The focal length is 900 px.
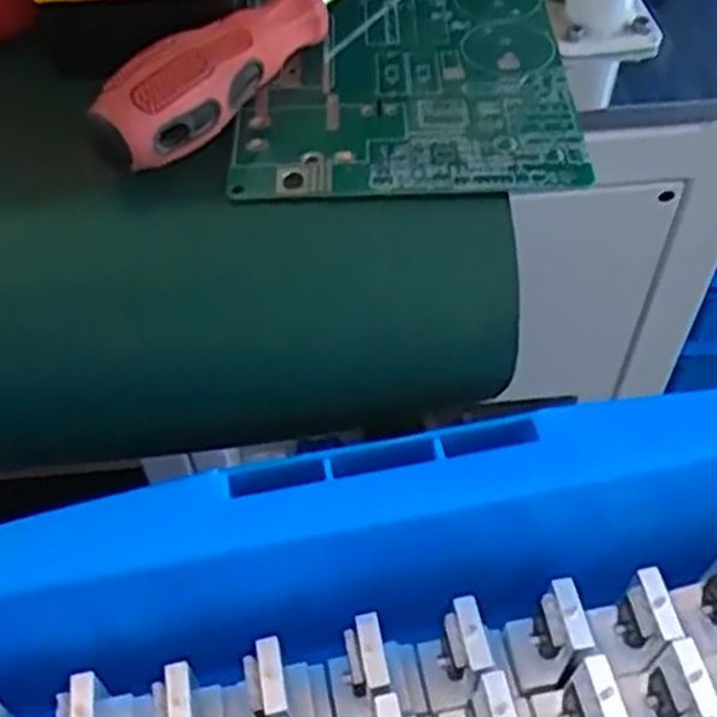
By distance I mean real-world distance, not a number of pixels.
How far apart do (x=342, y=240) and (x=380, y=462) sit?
3.04 inches

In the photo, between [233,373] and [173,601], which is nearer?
[173,601]

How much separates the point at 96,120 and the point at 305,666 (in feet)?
0.671

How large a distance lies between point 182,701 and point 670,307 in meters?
0.458

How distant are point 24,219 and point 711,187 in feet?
1.333

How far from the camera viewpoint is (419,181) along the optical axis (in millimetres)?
301

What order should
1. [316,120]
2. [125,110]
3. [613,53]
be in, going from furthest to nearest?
1. [613,53]
2. [316,120]
3. [125,110]

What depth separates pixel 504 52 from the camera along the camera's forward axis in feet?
1.135

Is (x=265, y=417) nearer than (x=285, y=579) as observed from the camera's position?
No

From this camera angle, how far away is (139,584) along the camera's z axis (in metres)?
0.294

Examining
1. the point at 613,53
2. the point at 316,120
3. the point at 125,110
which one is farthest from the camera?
the point at 613,53

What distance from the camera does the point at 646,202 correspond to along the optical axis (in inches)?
21.75

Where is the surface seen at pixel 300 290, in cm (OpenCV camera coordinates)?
(-2.1, -2.5, 32.1)

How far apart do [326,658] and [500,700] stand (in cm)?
7.1

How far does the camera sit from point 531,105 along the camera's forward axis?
32.4cm

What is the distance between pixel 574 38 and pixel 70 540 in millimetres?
398

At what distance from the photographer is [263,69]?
0.319 m

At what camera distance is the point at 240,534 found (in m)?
0.294

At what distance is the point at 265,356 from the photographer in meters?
0.333

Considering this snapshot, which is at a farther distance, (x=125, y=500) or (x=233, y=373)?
(x=233, y=373)

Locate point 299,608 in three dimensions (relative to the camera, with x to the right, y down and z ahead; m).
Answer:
(-0.021, 0.087, 0.317)

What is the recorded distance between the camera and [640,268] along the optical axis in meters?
0.605

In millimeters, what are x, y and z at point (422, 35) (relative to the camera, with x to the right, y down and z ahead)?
(25, -129, 355)
